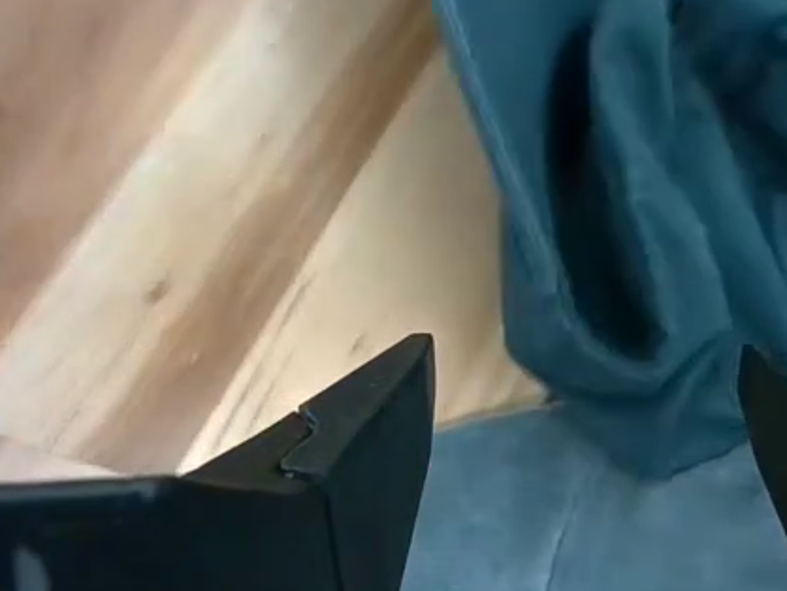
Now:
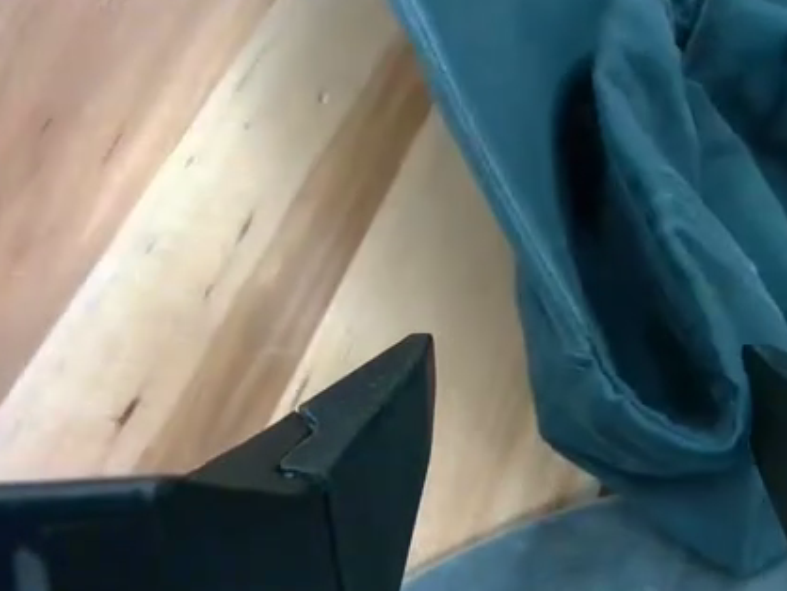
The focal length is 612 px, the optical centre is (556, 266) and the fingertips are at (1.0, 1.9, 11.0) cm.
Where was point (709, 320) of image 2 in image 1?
[655, 281]
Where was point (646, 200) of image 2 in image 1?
[621, 172]
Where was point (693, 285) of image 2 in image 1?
[648, 251]
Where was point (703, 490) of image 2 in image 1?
[628, 408]
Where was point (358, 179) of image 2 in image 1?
[366, 107]
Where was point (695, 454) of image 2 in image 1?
[628, 381]
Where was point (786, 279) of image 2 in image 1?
[730, 243]
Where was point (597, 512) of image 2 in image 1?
[540, 417]
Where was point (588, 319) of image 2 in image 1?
[556, 261]
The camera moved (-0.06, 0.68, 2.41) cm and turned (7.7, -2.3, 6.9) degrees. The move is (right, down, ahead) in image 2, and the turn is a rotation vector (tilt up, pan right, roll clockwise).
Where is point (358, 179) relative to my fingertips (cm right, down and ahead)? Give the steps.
Same point in image 1: (366, 107)
Lens distortion: small
Corrected for the turn = (366, 107) rotated by (-7.7, 2.3, -6.9) degrees = (384, 215)
Shift in y = 215 - 179 = 36 px
Pixels from centre = 215 - 266 = -51 px
Depth = (focal length * move down - pixels from centre * move ahead) / shift = (612 * 0.68 - (-51) * 2.41) / 36 = (416.16 - (-122.91)) / 36 = 539.07 / 36 = 15.0 cm
Right of the camera = (x - centre x) * depth / focal length = (358 - 556) * 15.0 / 612 = -4.9 cm
Down from the camera = (y - centre y) * depth / focal length = (179 - 266) * 15.0 / 612 = -2.1 cm
Offset = (right, down, depth) - fingertips = (-4.9, -2.1, 15.0) - (1.0, 1.9, 11.0) = (-5.9, -4.0, 4.0) cm
Would closing now pinch that exact spot? no
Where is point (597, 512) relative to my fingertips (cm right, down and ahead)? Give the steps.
Same point in image 1: (540, 417)
Lens distortion: small
Corrected for the turn = (540, 417) rotated by (-7.7, 2.3, -6.9) degrees = (589, 507)
Shift in x = 589 - 597 = -8 px, too small to triangulate
Estimated depth ≈ 16.2 cm
Right of the camera = (x - centre x) * depth / focal length = (597 - 556) * 16.2 / 612 = 1.1 cm
Down from the camera = (y - centre y) * depth / focal length = (512 - 266) * 16.2 / 612 = 6.5 cm
Offset = (right, down, depth) - fingertips = (1.1, 6.5, 16.2) - (1.0, 1.9, 11.0) = (0.1, 4.6, 5.2) cm
Would closing now pinch that exact spot? no
